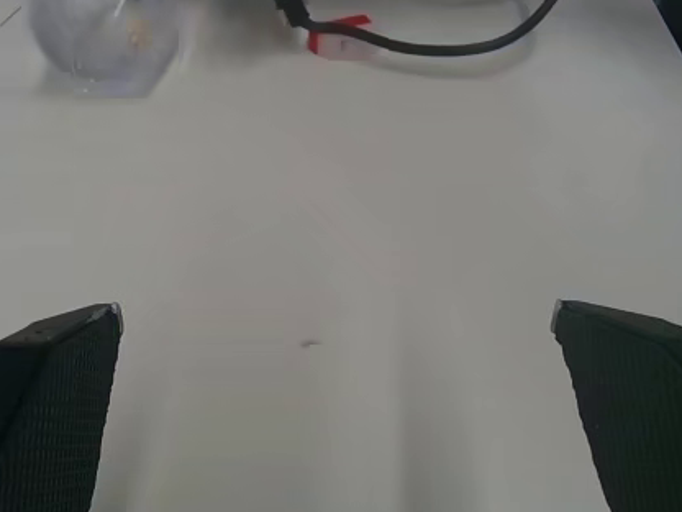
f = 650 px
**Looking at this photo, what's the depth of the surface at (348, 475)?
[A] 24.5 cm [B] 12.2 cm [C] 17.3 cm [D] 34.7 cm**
[C] 17.3 cm

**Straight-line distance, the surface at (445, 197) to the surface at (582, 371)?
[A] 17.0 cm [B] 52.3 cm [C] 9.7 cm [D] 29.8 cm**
[A] 17.0 cm

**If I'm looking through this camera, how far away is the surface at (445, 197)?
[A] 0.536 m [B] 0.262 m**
[B] 0.262 m

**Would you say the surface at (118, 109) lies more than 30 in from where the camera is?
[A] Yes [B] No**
[B] No

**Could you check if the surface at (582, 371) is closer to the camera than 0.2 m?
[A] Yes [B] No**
[A] Yes

